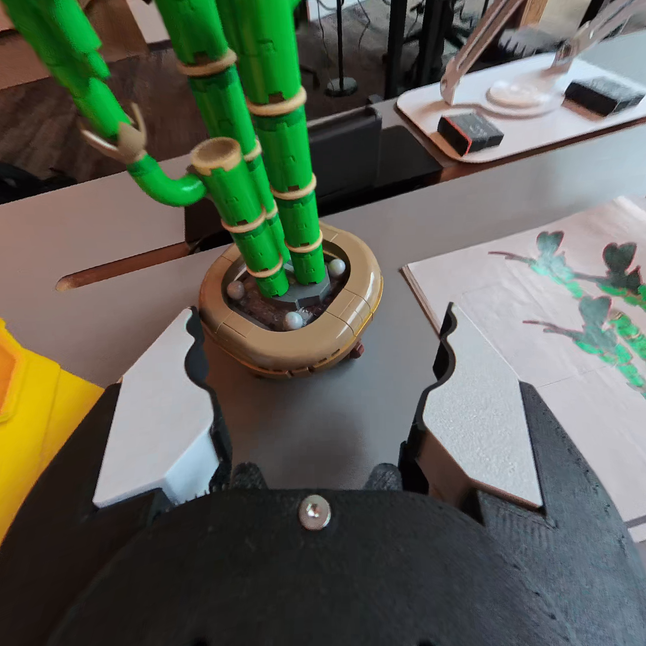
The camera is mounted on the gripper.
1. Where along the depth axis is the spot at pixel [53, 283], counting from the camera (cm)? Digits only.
24.4
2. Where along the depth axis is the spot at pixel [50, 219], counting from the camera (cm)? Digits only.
29.6
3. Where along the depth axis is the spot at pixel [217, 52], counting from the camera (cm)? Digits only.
7.6
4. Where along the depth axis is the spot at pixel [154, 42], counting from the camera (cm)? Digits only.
297.2
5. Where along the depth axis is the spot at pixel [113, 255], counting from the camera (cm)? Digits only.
25.4
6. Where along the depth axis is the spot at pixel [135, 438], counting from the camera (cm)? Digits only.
6.7
